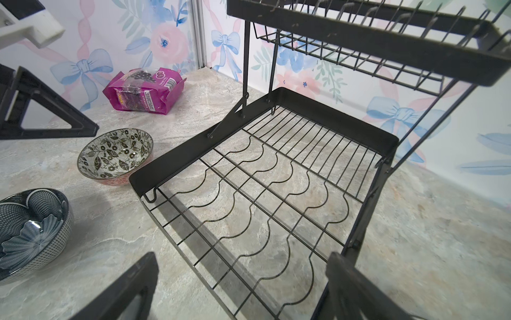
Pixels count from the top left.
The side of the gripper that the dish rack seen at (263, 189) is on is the right.
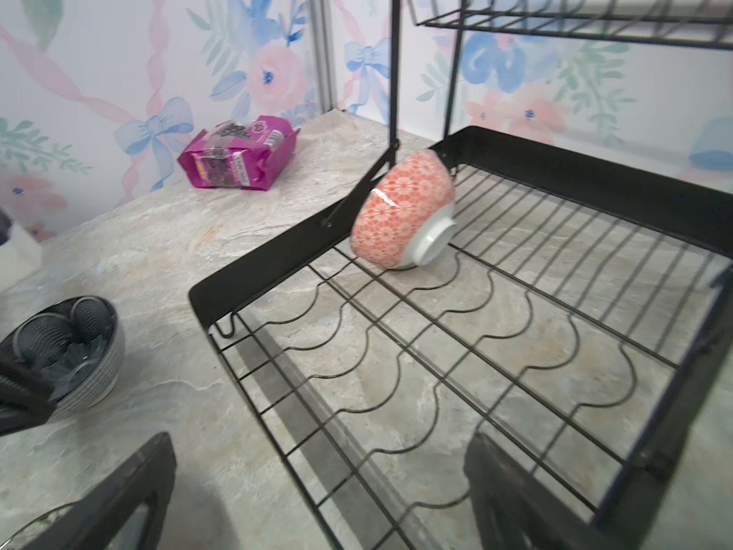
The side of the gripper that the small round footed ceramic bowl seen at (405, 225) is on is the right.
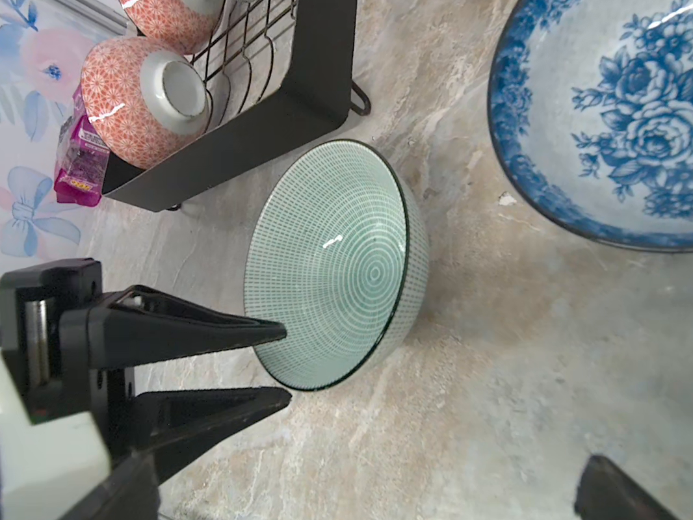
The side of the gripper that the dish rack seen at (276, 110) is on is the left.
